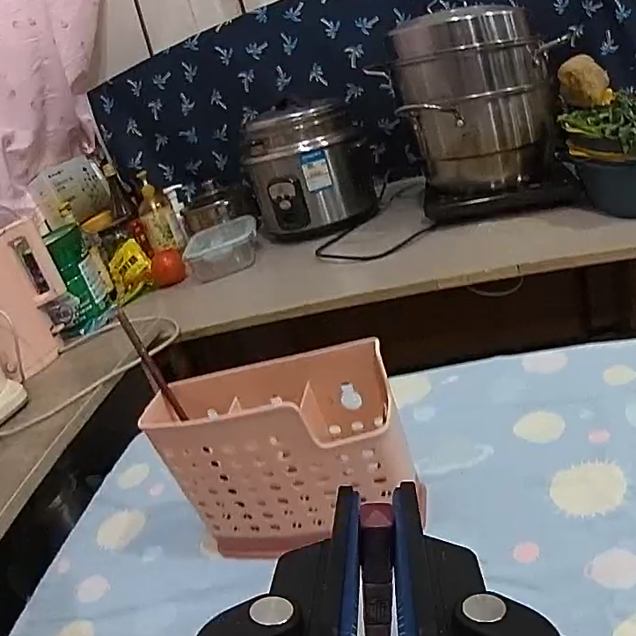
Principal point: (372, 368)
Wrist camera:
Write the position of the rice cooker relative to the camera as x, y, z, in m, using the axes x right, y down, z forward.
(-0.132, -0.390, 0.990)
